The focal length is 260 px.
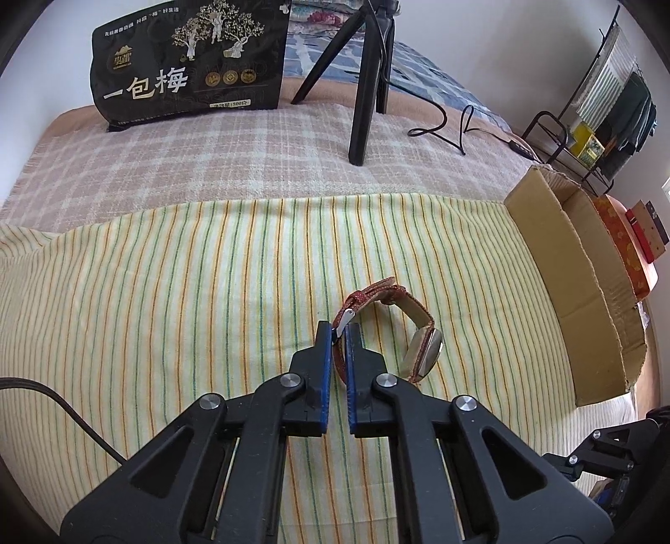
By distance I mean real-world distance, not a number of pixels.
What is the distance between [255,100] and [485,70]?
5.787 ft

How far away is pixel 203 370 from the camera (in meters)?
0.113

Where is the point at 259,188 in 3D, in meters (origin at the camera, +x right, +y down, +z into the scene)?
(-0.057, -0.057, 0.181)

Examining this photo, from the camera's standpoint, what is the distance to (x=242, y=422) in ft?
0.201

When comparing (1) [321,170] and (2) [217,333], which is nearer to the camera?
(2) [217,333]

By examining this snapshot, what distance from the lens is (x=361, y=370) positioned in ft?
0.281

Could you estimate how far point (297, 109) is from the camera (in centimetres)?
26.0

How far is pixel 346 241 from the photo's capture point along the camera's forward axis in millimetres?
172

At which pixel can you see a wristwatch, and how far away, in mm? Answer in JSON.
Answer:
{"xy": [423, 350], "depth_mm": 122}

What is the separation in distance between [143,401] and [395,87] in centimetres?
58.0

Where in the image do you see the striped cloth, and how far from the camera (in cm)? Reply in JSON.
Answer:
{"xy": [168, 293], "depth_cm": 12.6}

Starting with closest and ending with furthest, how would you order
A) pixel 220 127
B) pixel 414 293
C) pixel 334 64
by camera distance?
pixel 414 293
pixel 220 127
pixel 334 64

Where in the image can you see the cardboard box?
(578, 293)

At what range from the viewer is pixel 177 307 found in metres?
0.125

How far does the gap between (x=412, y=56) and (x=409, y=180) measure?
96.8 cm

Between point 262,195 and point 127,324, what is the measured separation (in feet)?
0.422

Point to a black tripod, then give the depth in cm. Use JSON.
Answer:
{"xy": [369, 84], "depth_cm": 19.2}

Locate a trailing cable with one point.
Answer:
[464,127]

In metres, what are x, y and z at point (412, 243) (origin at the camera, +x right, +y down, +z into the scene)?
(0.056, -0.015, 0.183)

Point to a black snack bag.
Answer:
(189, 63)

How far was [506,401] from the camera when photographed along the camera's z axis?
0.439 ft

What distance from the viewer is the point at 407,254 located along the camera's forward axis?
0.177 metres

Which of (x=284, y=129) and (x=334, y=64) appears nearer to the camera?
(x=284, y=129)
